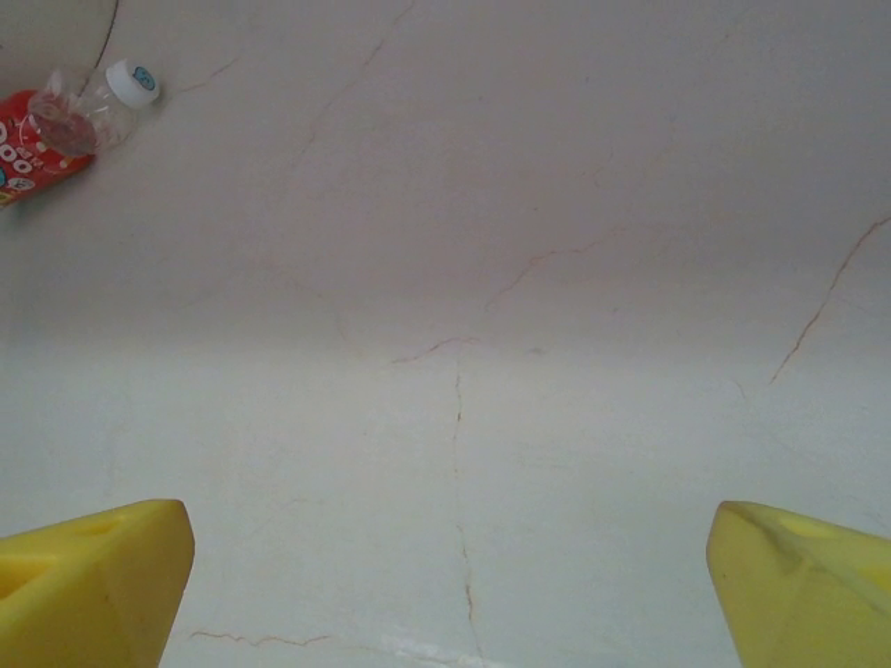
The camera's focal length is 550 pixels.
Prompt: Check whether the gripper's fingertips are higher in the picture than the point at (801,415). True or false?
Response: False.

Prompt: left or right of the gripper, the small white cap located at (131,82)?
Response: left

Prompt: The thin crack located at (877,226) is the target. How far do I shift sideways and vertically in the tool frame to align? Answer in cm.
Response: right: 14.5, then up: 2.3

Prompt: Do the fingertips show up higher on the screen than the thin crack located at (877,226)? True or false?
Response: False.

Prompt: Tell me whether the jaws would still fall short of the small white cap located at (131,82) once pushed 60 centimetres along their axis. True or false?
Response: False.

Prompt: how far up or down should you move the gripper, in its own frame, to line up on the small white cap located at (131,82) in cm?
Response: up: 5.9

